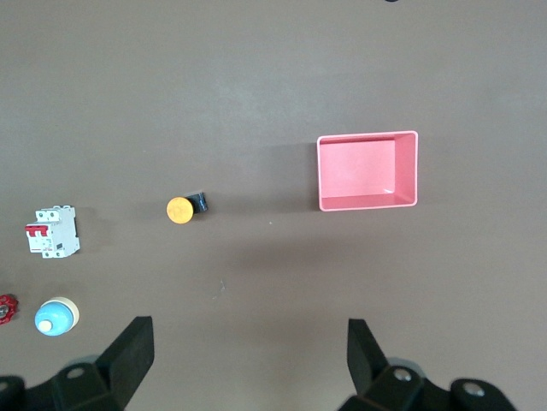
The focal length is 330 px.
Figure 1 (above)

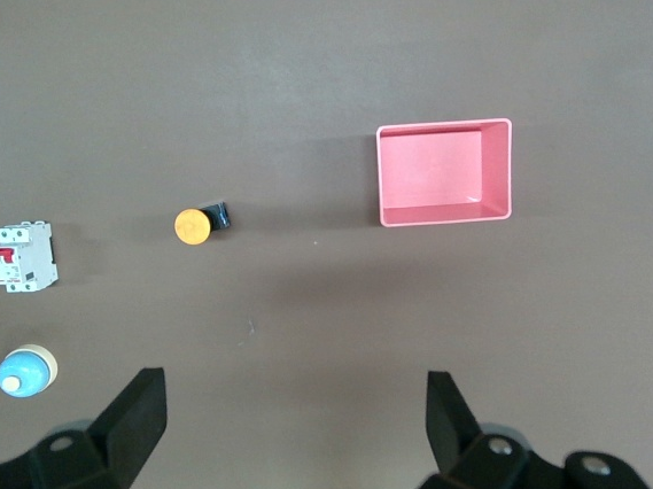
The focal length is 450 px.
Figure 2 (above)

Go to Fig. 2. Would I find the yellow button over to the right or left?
Left.

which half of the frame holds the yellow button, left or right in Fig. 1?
Left.

